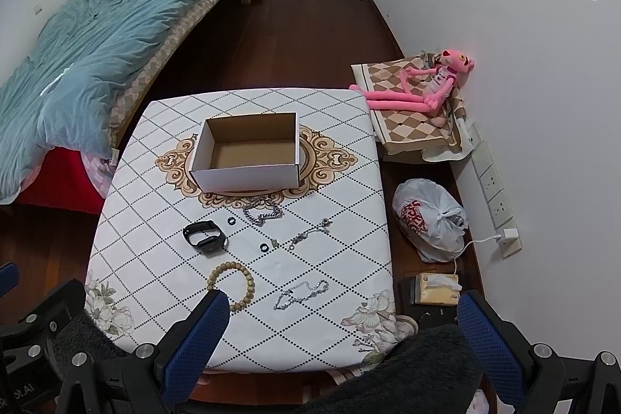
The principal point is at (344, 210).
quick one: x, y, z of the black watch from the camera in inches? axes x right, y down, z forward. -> -7.6, 1.8, 15.0
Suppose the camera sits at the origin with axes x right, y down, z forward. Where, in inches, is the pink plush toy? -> 14.6, -19.7, 29.8
